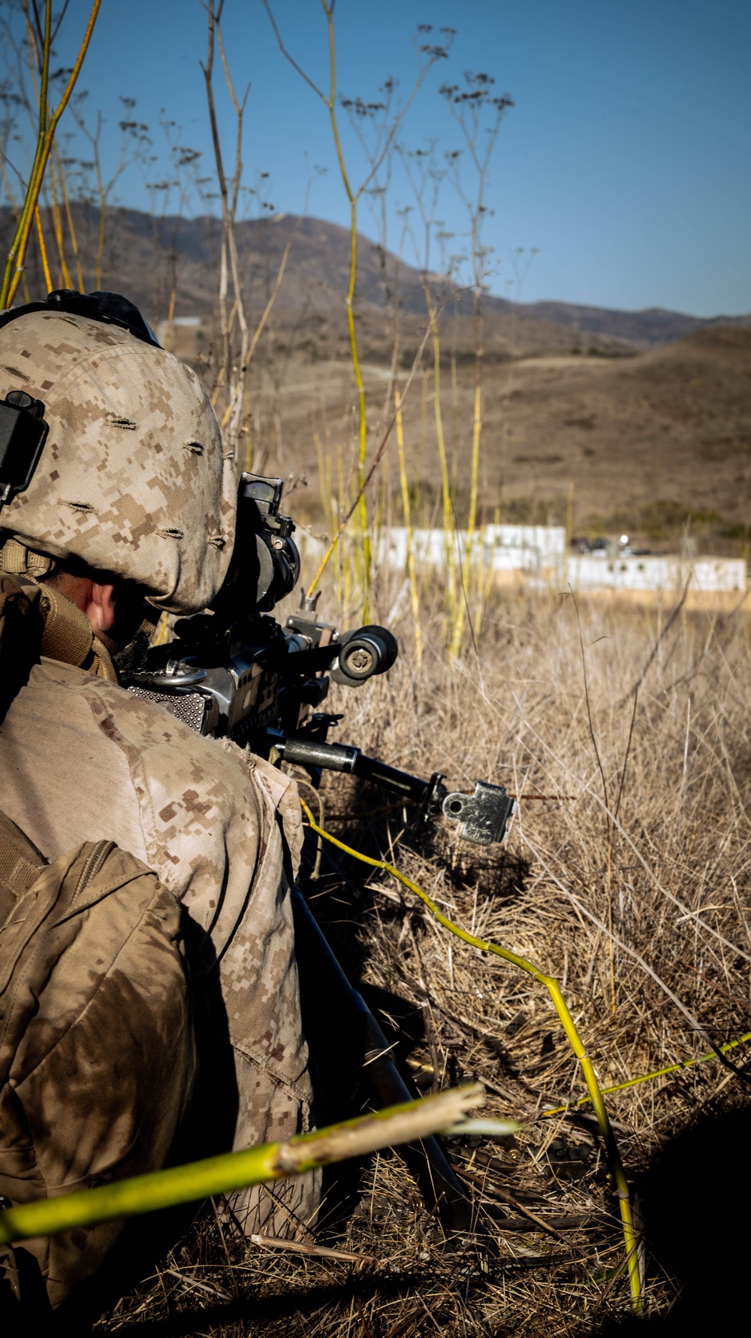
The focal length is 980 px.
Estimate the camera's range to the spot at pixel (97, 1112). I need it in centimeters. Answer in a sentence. I'd say 61.7 centimeters.
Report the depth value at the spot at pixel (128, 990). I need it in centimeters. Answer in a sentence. I'd estimate 64.0 centimeters.
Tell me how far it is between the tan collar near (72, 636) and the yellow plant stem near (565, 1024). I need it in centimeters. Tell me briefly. Roughly 52.9 centimeters in a straight line.
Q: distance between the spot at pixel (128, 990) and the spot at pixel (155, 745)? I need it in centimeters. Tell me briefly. About 18.5 centimeters.
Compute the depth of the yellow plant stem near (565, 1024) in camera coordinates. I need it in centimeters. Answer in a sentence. I'd estimate 84.3 centimeters.
